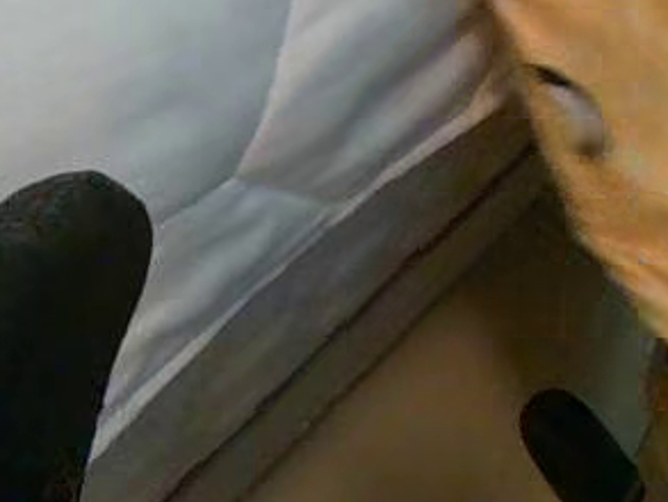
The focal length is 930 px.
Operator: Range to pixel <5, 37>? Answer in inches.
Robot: 9.4 in
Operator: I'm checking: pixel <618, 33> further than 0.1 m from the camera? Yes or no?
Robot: yes
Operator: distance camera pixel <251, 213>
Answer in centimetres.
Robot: 29.0 cm
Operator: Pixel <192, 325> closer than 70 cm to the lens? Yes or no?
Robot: yes
